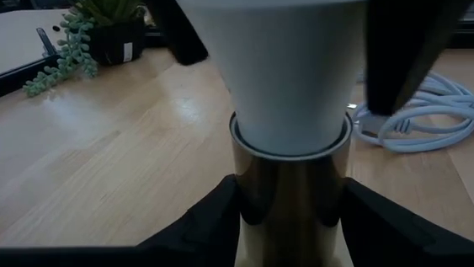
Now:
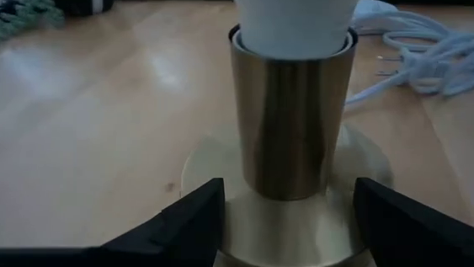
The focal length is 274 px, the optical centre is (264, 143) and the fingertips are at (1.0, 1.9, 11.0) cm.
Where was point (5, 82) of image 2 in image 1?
[43, 131]
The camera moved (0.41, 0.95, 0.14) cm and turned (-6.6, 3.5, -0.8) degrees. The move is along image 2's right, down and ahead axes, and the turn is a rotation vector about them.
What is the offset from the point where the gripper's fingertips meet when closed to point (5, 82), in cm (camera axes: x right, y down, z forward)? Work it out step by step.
Same point in image 1: (43, 131)
Lens distortion: small
Without the rotation = (43, 131) rotated by (6.6, -3.5, 0.8) degrees = (11, 94)
Shift in y = 94 − 82 = 12 px
Pixels from centre = 94 − 143 = -49 px
Depth = (focal length × move down − pixels from centre × move ahead) / shift = (274 × 0.95 − (-49) × 0.14) / 12 = (260.3 − (-6.86)) / 12 = 267.16 / 12 = 22.3 cm
Right of the camera ≈ -21.4 cm
Down from the camera ≈ -5.0 cm
Offset = (right, down, depth) − fingertips = (-21.4, -5.0, 22.3) − (1.0, 1.9, 11.0) = (-22.4, -6.9, 11.3) cm
Between the fingers? no
